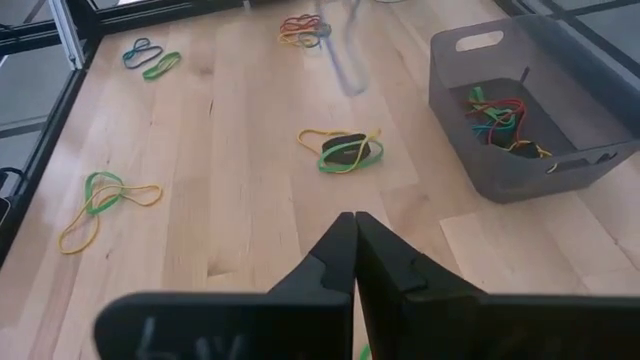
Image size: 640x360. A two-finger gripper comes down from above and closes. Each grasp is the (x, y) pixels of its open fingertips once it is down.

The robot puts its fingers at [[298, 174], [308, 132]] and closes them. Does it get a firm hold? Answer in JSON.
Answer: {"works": false, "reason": "misses"}

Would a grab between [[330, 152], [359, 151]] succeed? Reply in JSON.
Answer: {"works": false, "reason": "too_narrow"}

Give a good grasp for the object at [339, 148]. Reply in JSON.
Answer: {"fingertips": [[316, 151], [373, 152]]}

